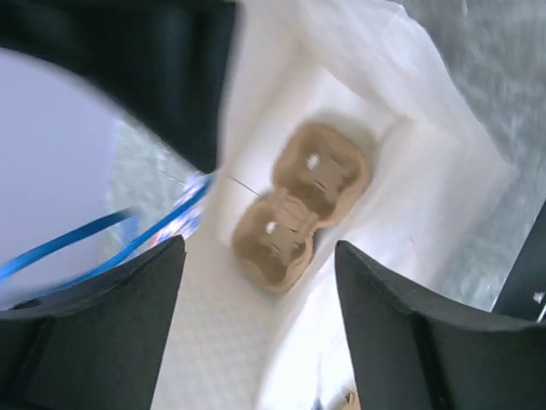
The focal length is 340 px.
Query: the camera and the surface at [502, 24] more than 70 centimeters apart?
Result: nope
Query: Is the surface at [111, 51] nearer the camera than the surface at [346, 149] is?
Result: yep
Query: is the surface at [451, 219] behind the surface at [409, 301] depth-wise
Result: yep
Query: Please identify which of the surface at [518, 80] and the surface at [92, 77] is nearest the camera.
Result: surface at [92, 77]
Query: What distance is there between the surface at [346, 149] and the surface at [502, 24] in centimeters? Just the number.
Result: 19.3
